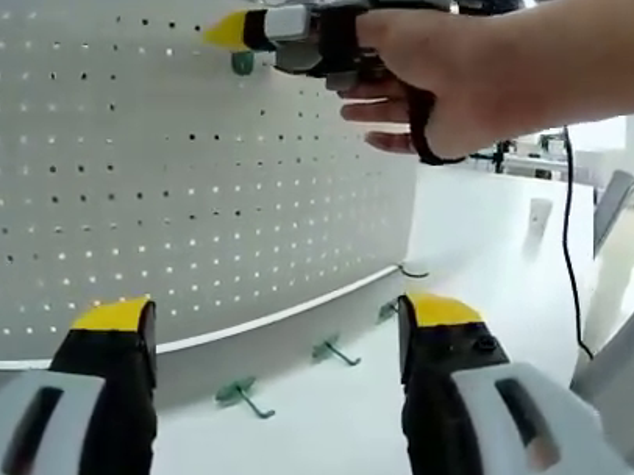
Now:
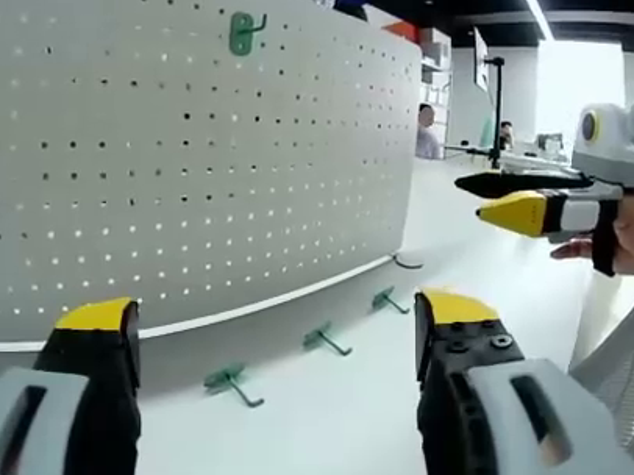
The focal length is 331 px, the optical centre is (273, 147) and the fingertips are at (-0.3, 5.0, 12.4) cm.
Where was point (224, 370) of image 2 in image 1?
[235, 383]
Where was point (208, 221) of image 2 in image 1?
[216, 238]
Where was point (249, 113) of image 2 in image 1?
[253, 132]
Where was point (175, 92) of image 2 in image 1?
[180, 115]
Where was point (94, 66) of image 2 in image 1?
[100, 90]
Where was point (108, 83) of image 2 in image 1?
[114, 108]
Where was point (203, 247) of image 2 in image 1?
[212, 264]
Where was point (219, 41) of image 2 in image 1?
[221, 62]
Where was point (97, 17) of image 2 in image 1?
[101, 42]
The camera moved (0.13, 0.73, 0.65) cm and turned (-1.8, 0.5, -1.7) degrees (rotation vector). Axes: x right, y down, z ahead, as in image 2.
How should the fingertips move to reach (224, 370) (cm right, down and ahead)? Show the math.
Same point in image 1: (235, 383)
Lens distortion: too large to triangulate
Depth ~ 24.4 cm
Right of the camera ~ -4.4 cm
Down from the camera ~ 19.9 cm
Offset = (right, down, depth) - fingertips = (-4.4, 19.9, 24.4) - (-0.3, 5.0, 12.4) = (-4.1, 14.9, 12.0) cm
Between the fingers? no
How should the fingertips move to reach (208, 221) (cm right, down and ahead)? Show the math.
Same point in image 1: (216, 238)
Lens distortion: small
Corrected for the turn = (216, 238) rotated by (1.8, -0.5, 1.7) degrees = (211, 225)
Parallax in y = 225 - 221 = 4 px, too small to triangulate
Depth ~ 32.2 cm
Right of the camera ~ -6.5 cm
Down from the camera ~ 7.4 cm
Offset = (right, down, depth) - fingertips = (-6.5, 7.4, 32.2) - (-0.3, 5.0, 12.4) = (-6.2, 2.4, 19.8) cm
Between the fingers? no
